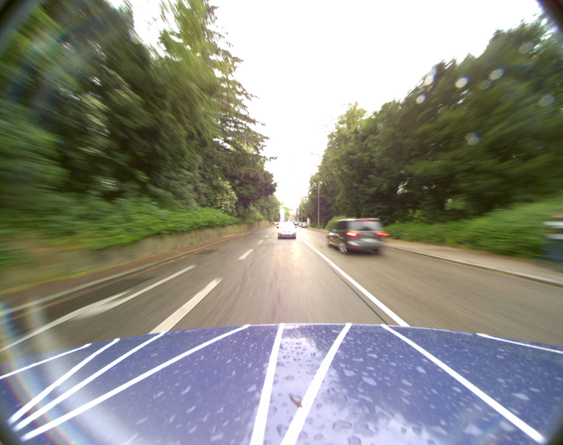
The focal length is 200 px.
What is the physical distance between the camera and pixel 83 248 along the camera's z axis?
6.15 m

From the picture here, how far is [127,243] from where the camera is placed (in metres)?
7.52

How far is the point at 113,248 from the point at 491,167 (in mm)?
14669

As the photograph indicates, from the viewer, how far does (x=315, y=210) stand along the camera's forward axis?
41244 millimetres

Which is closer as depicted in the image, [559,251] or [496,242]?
[559,251]

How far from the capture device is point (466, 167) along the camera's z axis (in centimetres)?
874

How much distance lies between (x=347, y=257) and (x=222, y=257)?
5831mm

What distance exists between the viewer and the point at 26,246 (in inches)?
200

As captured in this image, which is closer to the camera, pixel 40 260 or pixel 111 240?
pixel 40 260

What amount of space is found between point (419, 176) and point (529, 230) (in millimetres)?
4688

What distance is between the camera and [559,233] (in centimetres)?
490

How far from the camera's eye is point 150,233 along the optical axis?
901 centimetres

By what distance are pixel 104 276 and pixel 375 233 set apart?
30.3 ft

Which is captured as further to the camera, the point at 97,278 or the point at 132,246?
the point at 132,246

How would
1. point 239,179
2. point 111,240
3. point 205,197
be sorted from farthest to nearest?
point 239,179 → point 205,197 → point 111,240

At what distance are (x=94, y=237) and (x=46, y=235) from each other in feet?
3.98

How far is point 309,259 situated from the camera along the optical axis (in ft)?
27.6

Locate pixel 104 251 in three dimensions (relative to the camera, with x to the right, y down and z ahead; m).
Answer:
(-6.14, 0.92, 6.82)

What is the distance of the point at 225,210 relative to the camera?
22.4 meters

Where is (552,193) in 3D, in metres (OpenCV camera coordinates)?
(10.39, -1.18, 7.61)

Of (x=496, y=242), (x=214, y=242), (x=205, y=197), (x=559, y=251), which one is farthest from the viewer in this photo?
(x=205, y=197)

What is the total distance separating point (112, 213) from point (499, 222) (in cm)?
1530

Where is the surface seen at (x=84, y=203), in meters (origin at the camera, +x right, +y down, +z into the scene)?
(-8.30, -0.90, 8.26)
